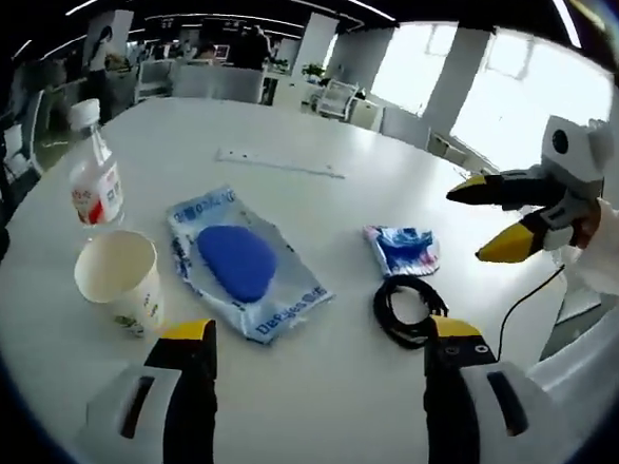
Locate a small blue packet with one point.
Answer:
(402, 249)

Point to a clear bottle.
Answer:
[95,178]

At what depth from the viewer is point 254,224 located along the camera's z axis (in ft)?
0.94

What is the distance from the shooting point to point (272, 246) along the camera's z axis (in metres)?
0.27

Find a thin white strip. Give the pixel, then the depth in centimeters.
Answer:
(277,163), 45.8 centimeters

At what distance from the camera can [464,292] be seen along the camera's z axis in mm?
320

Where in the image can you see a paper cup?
(119,278)

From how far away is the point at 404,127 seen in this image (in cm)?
129.3

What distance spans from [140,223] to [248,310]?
0.19 metres

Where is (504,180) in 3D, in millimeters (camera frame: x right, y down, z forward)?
(200, -51, 159)

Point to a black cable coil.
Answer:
(409, 308)

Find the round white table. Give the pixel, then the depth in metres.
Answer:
(325, 394), 0.163 metres

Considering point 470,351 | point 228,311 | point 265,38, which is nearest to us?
point 470,351

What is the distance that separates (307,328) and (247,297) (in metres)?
0.07

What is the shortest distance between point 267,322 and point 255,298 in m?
0.03

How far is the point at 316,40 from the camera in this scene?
13.048ft

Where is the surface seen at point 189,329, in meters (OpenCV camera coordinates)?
(-0.059, 0.048, 0.090)

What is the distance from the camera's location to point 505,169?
1.57 meters

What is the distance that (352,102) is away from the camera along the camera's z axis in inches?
114.48

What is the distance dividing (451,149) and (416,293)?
221.3 centimetres

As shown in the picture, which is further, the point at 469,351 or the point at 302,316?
the point at 302,316

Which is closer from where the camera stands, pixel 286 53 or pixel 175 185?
pixel 175 185

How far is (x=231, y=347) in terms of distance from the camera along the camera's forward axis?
17.4cm
